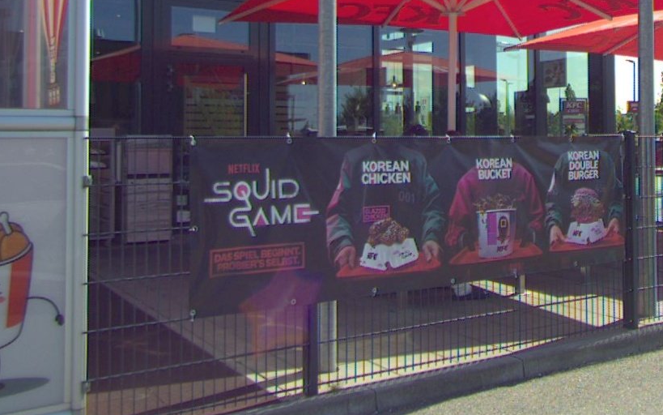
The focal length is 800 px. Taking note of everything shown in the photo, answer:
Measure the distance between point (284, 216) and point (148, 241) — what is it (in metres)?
6.01

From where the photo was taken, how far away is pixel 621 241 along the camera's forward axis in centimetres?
519

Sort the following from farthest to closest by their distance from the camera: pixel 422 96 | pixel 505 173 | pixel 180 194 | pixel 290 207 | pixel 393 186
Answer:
pixel 422 96
pixel 505 173
pixel 393 186
pixel 290 207
pixel 180 194

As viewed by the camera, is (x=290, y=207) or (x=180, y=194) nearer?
(x=180, y=194)

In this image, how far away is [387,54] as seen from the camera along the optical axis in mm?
15267

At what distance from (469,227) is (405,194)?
469 mm

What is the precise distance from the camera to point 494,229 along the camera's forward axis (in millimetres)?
4655

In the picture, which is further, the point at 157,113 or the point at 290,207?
the point at 157,113

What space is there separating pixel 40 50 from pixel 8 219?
3.50 ft

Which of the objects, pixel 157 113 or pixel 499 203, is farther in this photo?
pixel 157 113

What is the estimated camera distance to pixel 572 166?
496 centimetres

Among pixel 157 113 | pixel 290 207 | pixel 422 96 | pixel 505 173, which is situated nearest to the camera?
pixel 290 207

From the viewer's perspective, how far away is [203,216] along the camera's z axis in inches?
148

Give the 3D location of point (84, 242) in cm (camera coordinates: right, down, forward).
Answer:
(-275, 35, 954)

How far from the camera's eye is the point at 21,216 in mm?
3553

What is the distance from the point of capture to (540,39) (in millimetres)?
10943

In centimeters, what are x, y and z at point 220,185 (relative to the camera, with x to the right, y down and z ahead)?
(-51, -11, 385)

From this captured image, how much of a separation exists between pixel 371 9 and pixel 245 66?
2.44 meters

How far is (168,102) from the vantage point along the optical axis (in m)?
10.6

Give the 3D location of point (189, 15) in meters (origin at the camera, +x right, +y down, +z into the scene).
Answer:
(-1.92, -2.51, 10.94)

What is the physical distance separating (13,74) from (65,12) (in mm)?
1249

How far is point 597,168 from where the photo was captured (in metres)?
5.08

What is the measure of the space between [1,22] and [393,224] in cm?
232
